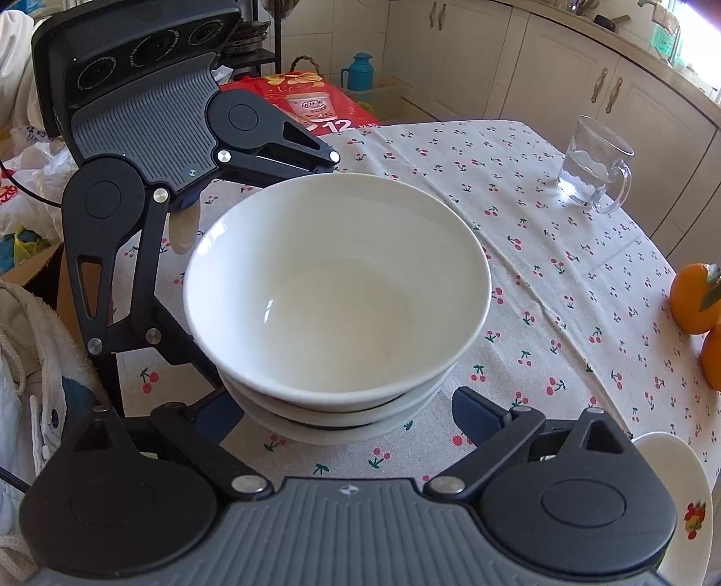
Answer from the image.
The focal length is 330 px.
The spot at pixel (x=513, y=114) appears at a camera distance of 103.1 centimetres.
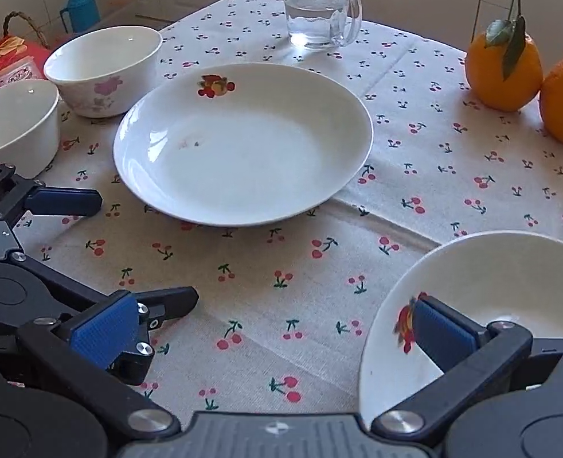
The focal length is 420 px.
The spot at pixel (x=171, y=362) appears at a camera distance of 21.4 centimetres.
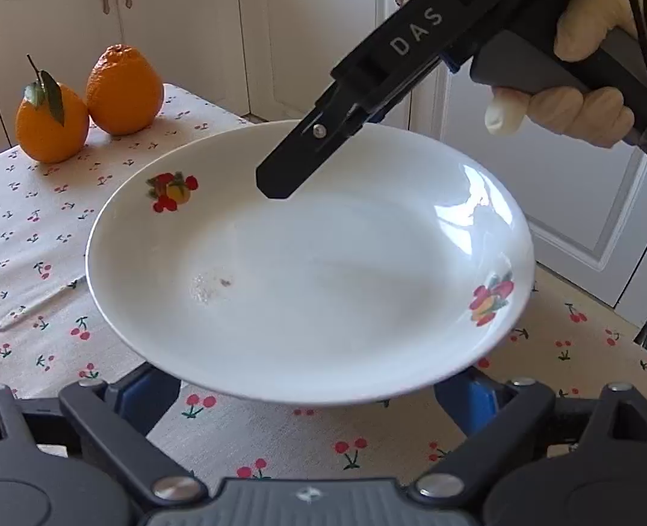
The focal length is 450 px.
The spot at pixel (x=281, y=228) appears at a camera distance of 20.7 centimetres.
